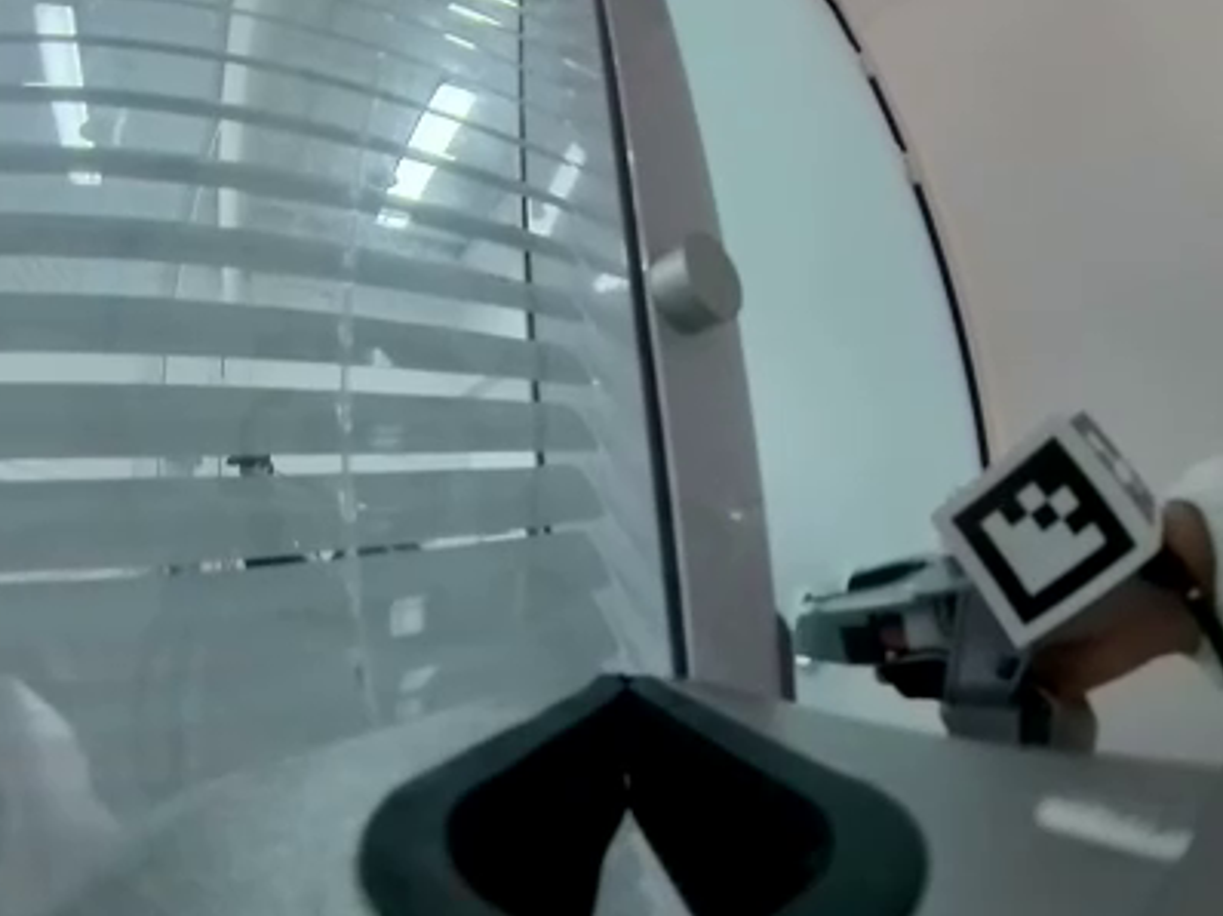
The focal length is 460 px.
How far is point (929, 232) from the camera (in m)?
0.77
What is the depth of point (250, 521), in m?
0.10
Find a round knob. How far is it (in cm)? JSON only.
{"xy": [686, 287], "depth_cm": 13.9}
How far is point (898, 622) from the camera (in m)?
0.18
